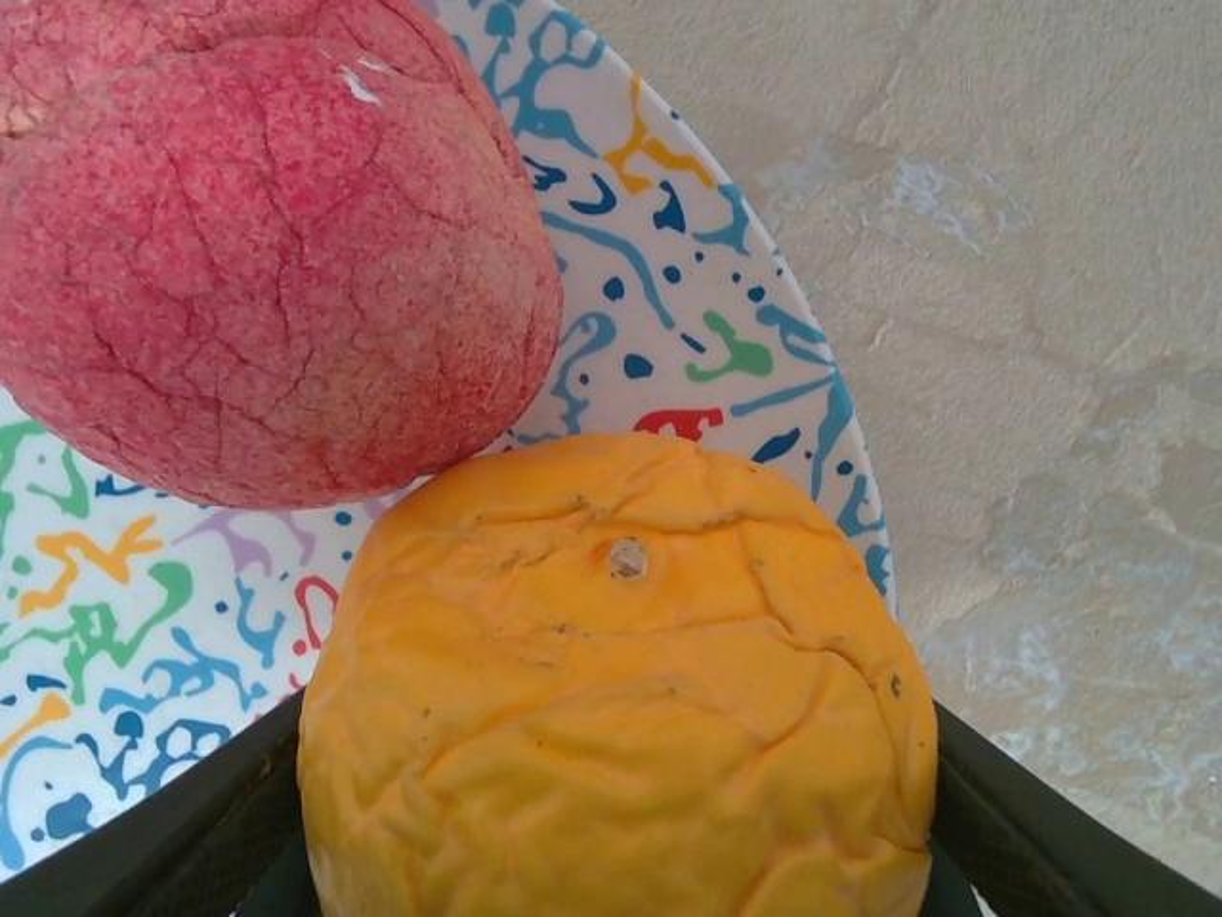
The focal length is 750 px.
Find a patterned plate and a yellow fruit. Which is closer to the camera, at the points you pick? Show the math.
Patterned plate: at (163, 619), depth: about 11.8 cm
Yellow fruit: at (617, 686), depth: about 6.3 cm
Compare the depths: 6.3 < 11.8
Closer: yellow fruit
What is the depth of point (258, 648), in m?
0.118
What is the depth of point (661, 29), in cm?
11.7
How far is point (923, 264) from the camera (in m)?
0.121
